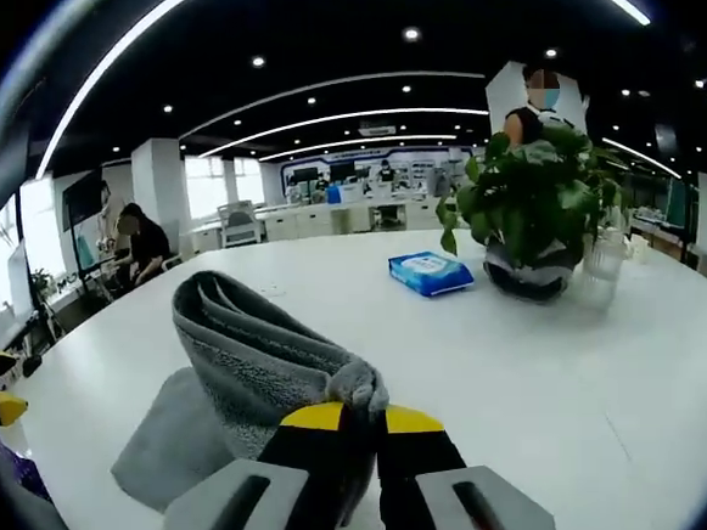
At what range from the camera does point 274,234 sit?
2.73m

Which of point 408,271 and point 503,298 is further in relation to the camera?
point 408,271

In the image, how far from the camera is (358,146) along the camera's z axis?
17.714 feet

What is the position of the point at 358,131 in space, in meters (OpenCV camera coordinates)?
(0.099, -3.028, 5.260)

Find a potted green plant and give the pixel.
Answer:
(536, 209)

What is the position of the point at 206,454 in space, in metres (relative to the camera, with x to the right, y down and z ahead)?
(-0.129, 0.160, 0.148)

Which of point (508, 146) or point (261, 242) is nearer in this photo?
point (508, 146)

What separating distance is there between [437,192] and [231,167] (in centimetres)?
483.0

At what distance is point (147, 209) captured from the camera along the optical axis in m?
2.78

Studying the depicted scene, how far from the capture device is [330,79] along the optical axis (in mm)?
2932

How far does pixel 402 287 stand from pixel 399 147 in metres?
5.66

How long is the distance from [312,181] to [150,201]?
11.083ft

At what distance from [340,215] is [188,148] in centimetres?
369.2

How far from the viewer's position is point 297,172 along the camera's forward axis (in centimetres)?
522.0

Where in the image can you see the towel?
(243, 361)

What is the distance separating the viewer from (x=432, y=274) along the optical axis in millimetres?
443

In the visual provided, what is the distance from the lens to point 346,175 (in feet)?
17.49

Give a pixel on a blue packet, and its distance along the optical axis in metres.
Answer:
(428, 271), 0.454 metres

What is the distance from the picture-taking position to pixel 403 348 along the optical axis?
0.30 metres

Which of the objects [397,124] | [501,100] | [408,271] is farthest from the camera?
[397,124]
